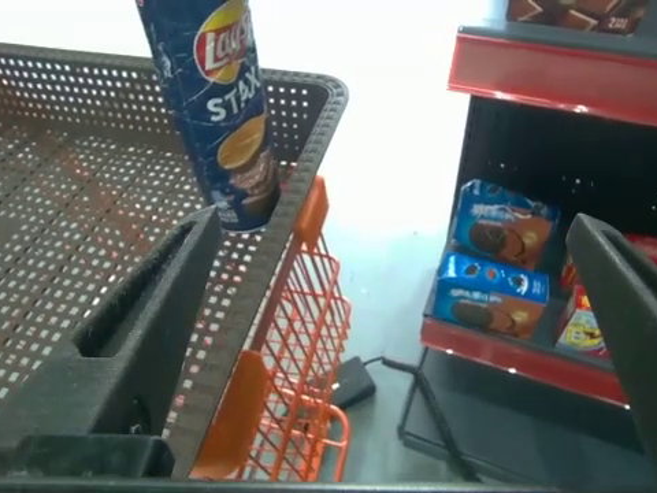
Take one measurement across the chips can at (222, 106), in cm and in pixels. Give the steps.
True size ≈ 6.1 cm
Edge pixels: (174, 121), (264, 94)
Size in the image = √((264 − 174)² + (121 − 94)²) = 94 px
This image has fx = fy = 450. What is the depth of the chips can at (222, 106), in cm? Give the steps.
Depth = focal length × true size / size in the image = 450 × 6.1 / 94 = 29.2 cm
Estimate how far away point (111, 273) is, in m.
0.350
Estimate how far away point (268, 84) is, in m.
0.391
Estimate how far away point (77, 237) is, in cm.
37.1
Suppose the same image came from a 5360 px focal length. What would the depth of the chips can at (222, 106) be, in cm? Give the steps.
Depth = focal length × true size / size in the image = 5360 × 6.1 / 94 = 347.8 cm
